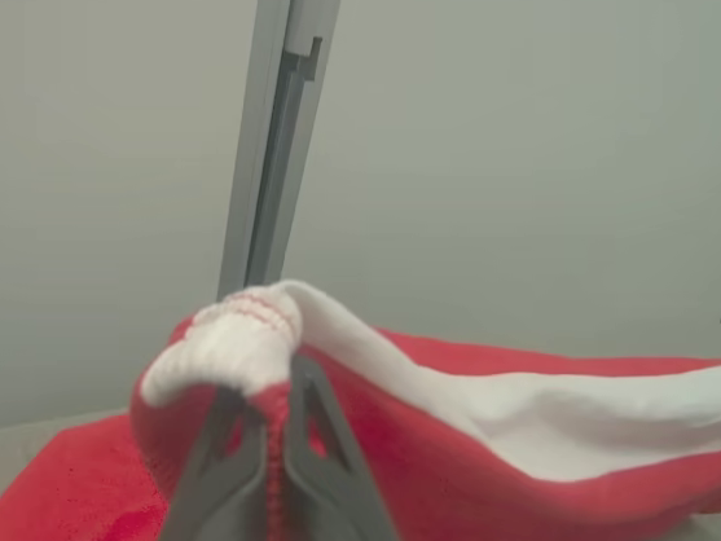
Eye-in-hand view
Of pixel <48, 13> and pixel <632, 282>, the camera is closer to pixel <48, 13>.
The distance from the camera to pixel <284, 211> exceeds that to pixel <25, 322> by 10.9cm.
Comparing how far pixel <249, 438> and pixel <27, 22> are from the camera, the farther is pixel <27, 22>.
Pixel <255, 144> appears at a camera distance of 55.4cm.
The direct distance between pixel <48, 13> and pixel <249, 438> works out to 42.8cm.
